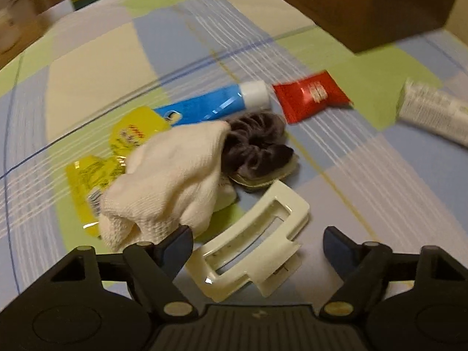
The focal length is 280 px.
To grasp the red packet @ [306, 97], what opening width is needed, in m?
0.034
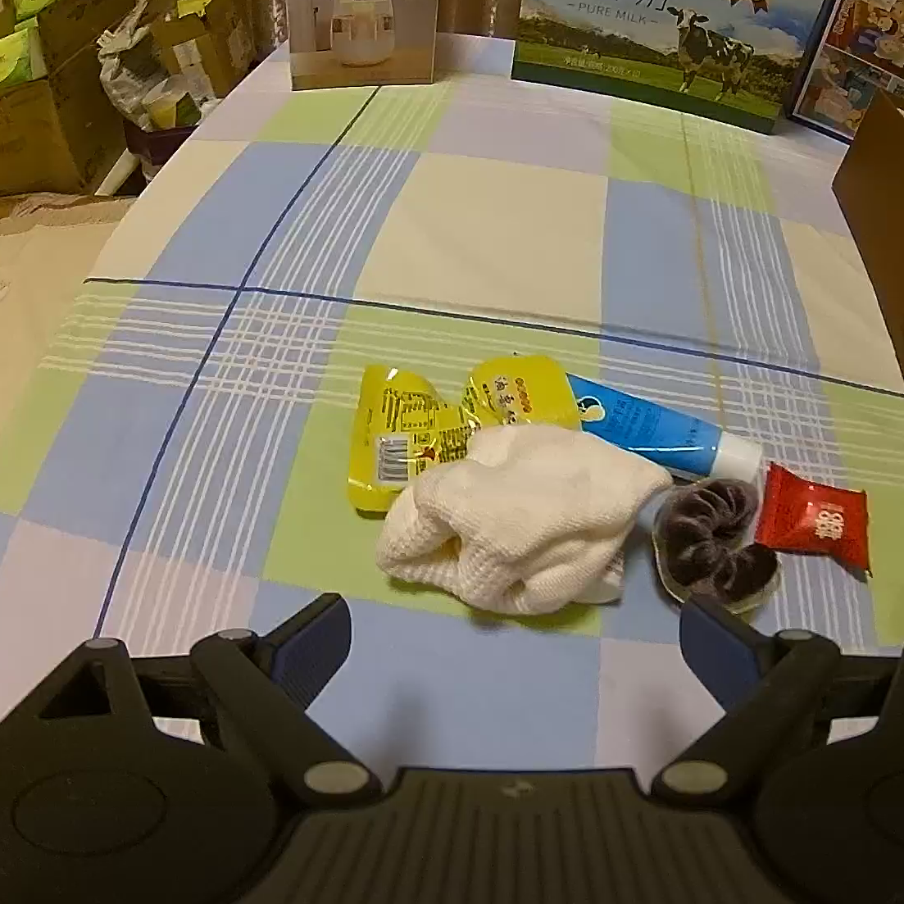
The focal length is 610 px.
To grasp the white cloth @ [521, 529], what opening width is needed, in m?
0.080
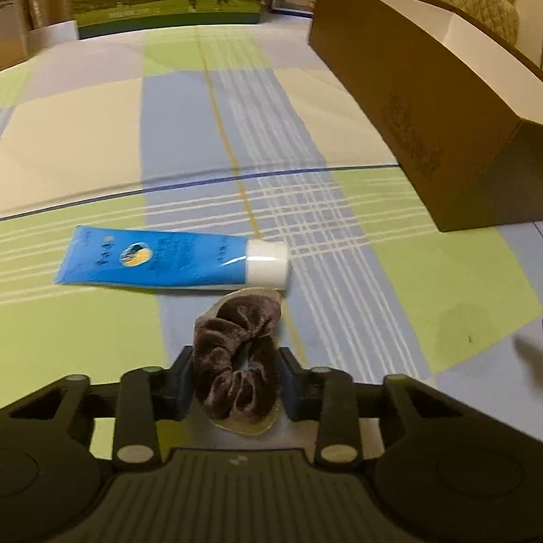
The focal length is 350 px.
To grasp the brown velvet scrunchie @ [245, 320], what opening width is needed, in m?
0.032
